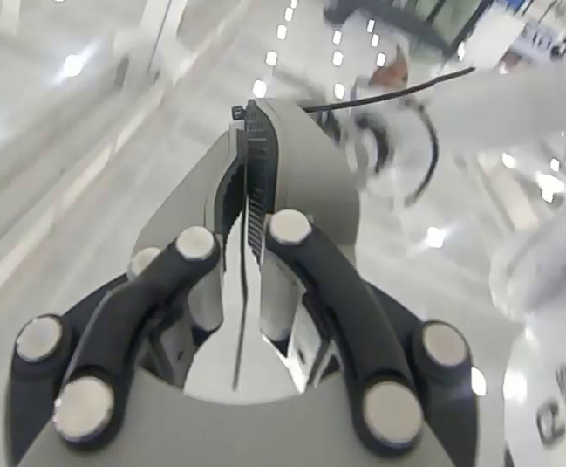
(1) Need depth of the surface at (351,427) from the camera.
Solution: 6.8 cm
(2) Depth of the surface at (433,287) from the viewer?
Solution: 474.5 cm
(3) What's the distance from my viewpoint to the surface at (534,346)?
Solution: 46.3 cm
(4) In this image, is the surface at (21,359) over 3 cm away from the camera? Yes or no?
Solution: yes
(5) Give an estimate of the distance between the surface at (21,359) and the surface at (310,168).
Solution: 6.7 cm
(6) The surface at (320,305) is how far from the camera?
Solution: 8.1 cm
